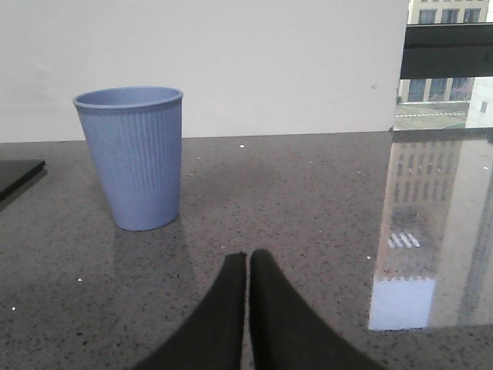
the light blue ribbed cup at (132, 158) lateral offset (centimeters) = 8.5 left
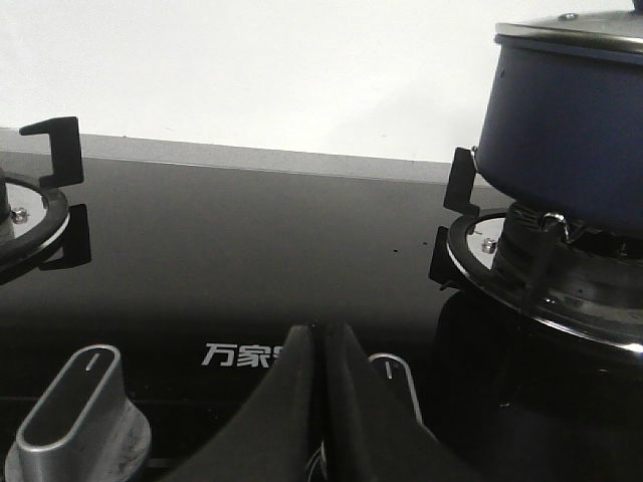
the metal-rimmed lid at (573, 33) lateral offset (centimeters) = 12.1 right
